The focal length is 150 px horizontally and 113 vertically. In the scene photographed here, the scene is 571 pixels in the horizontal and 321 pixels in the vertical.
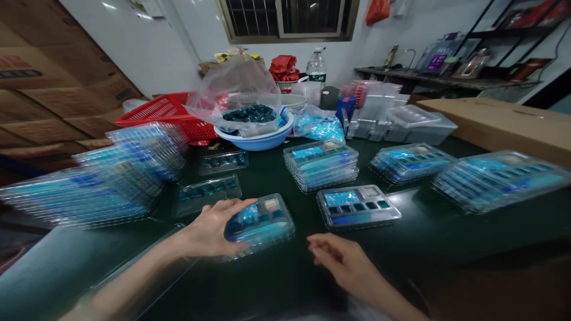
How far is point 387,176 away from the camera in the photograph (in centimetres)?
38.2

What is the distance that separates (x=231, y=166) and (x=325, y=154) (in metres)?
0.354

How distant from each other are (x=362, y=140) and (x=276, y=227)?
53.8cm

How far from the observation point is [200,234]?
235 mm

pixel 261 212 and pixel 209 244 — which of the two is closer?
pixel 209 244

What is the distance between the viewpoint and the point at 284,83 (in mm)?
1124

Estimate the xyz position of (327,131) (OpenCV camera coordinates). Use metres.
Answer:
(0.164, -0.151, 0.556)

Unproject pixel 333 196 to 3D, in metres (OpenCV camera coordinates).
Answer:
(0.117, 0.117, 0.360)

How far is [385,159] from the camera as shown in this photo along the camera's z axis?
384 mm

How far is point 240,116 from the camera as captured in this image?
497mm

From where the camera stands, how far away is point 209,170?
53.9 centimetres

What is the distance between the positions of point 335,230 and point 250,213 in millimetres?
179

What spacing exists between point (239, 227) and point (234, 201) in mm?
62

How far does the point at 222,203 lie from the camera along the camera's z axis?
306 millimetres

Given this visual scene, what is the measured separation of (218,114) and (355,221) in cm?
47.3

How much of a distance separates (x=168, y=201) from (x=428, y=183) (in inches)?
27.11

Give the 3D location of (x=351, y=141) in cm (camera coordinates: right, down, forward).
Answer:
(28.5, -11.0, 61.1)

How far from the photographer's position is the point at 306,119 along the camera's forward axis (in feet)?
1.901

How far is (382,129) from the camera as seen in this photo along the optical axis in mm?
488
